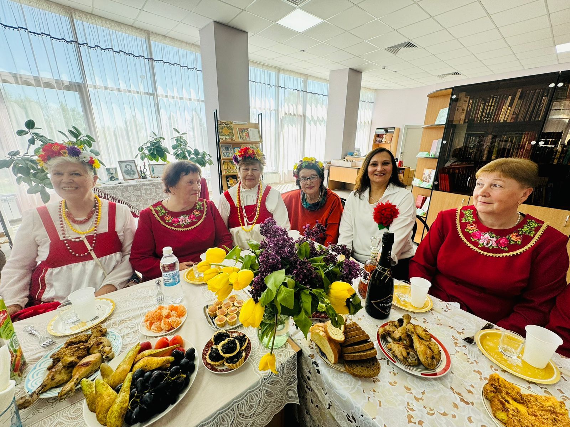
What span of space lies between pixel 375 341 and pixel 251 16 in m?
4.26

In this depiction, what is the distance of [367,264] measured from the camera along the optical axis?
104 cm

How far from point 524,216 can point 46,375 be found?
2099mm

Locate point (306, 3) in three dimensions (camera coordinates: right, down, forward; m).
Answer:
(0.29, -2.78, 2.98)

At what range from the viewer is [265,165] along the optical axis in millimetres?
2148

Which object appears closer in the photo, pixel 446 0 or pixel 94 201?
pixel 94 201

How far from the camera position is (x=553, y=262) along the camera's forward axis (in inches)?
41.8

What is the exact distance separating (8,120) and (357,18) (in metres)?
5.12

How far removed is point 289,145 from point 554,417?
22.0 feet

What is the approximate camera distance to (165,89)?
4301 mm

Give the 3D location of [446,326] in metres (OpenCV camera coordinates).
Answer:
(0.63, 0.44, 0.87)

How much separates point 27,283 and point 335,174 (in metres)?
6.27

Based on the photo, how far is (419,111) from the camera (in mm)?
7582

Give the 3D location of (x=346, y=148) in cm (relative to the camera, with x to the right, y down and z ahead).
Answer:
(173, -182, 632)

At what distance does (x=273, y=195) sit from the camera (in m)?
2.12

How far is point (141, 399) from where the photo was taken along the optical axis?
1.89ft

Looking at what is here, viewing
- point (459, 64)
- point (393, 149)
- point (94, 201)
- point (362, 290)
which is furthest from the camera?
point (393, 149)

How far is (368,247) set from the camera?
1.70 meters

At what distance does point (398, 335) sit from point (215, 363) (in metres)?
0.60

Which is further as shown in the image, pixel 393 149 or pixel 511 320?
pixel 393 149

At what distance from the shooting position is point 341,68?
18.3ft

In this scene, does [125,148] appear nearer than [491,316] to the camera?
No

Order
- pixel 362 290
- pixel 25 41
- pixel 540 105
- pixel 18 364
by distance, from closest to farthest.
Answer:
pixel 18 364 < pixel 362 290 < pixel 540 105 < pixel 25 41
